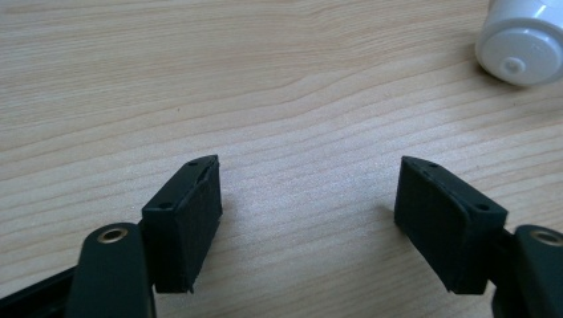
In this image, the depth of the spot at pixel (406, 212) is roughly 9cm.
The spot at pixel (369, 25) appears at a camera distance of 16cm.
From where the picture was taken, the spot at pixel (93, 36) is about 16cm away.
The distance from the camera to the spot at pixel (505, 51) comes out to 13cm.
